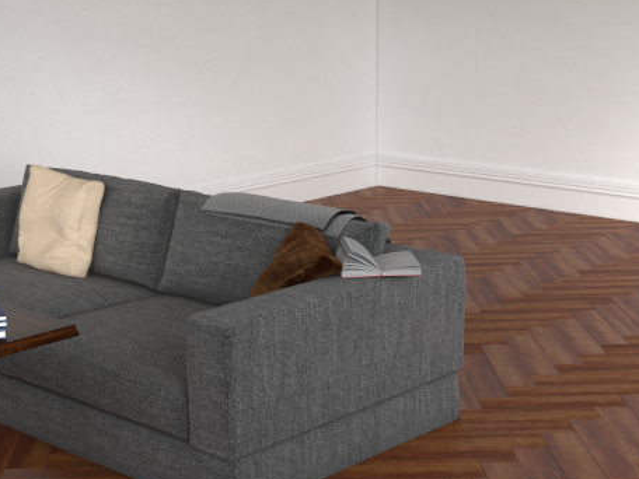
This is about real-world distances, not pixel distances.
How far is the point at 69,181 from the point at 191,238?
767 mm

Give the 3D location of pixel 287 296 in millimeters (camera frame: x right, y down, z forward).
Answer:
(-104, 187, 4088)

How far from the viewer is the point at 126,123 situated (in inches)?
311

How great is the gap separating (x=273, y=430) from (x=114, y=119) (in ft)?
13.8

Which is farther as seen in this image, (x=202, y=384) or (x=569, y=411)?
(x=569, y=411)

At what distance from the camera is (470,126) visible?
913cm

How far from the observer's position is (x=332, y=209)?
476cm

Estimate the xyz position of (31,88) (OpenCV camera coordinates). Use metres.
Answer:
(-1.68, -0.88, 7.33)

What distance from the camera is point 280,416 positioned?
402 centimetres

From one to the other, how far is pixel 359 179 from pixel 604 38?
220 cm

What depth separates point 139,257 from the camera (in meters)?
5.35

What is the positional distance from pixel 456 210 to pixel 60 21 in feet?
9.88

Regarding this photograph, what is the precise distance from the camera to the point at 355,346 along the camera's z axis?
4.26m

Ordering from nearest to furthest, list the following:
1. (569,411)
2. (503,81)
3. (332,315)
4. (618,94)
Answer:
(332,315) → (569,411) → (618,94) → (503,81)

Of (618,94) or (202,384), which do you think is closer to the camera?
(202,384)

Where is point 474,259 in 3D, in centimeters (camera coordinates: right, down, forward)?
(90, 12, 734)

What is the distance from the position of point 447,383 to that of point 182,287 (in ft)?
3.93

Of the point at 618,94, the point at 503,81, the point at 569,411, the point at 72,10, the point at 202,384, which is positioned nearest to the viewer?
the point at 202,384

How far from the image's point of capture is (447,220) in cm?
844

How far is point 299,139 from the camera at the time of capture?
9.09 metres

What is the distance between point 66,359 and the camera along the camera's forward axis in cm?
442

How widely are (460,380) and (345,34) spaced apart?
459 cm

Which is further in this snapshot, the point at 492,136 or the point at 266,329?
the point at 492,136
